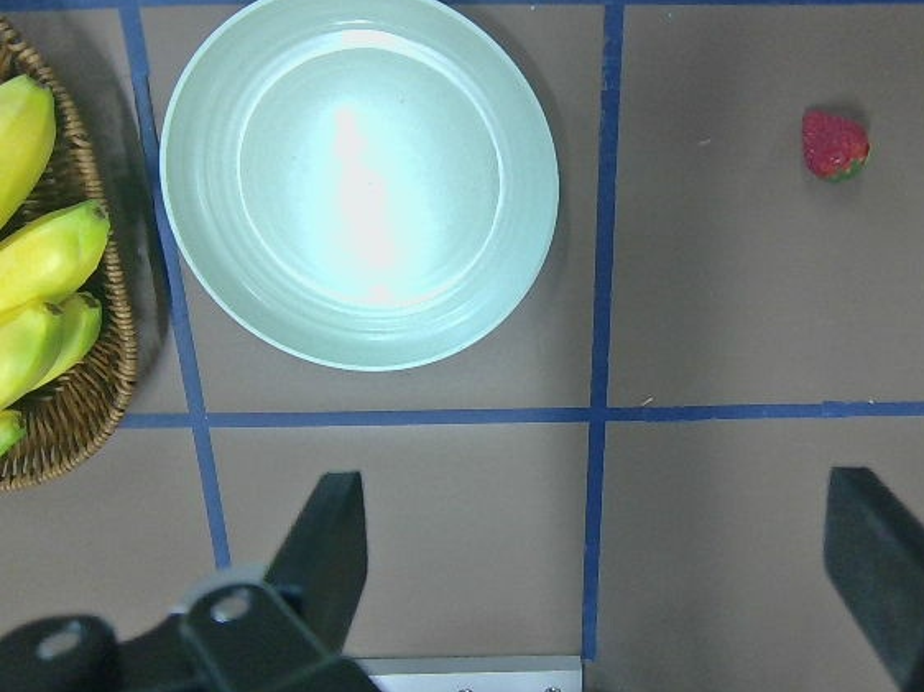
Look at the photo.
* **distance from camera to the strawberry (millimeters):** 384
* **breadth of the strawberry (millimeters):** 32
